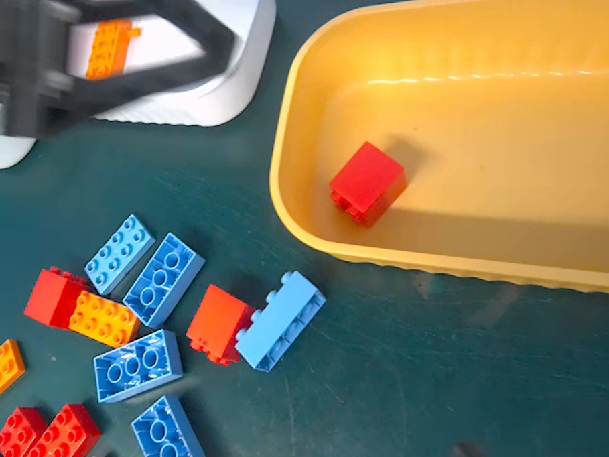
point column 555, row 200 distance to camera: 0.329 m.
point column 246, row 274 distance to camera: 0.354 m.
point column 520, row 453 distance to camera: 0.286 m.
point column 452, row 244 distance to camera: 0.330 m.
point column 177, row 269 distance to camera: 0.348 m.
